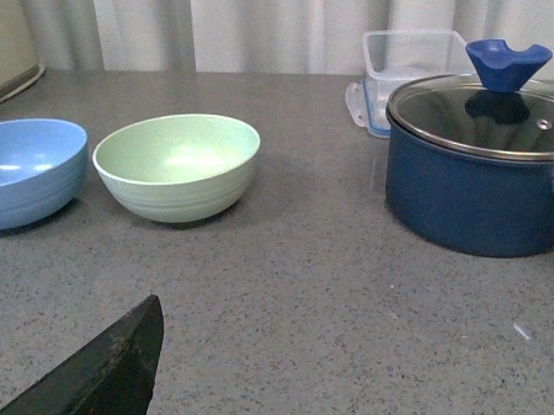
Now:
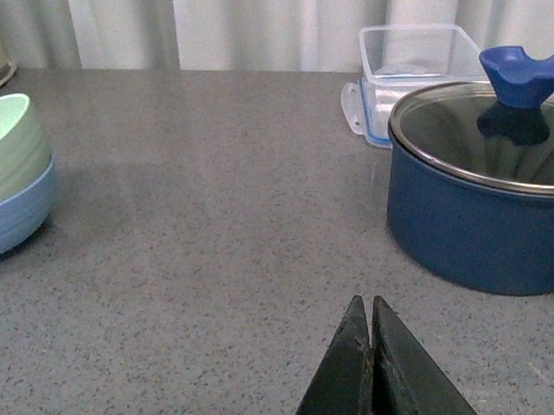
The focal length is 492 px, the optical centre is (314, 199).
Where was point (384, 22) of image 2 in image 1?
[386, 28]
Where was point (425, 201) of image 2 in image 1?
[418, 172]
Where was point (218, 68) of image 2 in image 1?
[231, 70]
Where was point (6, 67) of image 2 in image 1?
[36, 67]
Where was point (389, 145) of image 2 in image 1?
[389, 134]
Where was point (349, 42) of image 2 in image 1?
[353, 47]
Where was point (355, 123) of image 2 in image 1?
[358, 117]
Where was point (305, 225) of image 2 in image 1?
[312, 201]
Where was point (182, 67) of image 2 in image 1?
[198, 68]
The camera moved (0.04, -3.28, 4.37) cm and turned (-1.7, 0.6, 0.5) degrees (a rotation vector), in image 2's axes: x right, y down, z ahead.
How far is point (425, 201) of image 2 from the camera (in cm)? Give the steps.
Match in image 1: (418, 172)
Lens distortion: small
With the camera's turn undone = (418, 172) rotated by (1.7, -0.6, -0.5) degrees = (413, 157)
Disparity in y = 157 - 201 = -44 px
Pixels from centre = 157 - 199 = -42 px
Depth = (focal length * move down - pixels from centre * move ahead) / disparity = (492 * (-3.28) - (-42) * 4.37) / (-44) = (-1613.76 - (-183.54)) / (-44) = -1430.22 / (-44) = 32.5 cm
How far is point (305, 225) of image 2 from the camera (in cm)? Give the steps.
Match in image 1: (312, 201)
Lens distortion: small
With the camera's turn undone = (312, 201) rotated by (1.7, -0.6, -0.5) degrees = (307, 186)
Disparity in y = 186 - 225 = -39 px
Pixels from centre = 186 - 199 = -13 px
Depth = (focal length * move down - pixels from centre * move ahead) / disparity = (492 * (-3.28) - (-13) * 4.37) / (-39) = (-1613.76 - (-56.81)) / (-39) = -1556.95 / (-39) = 39.9 cm
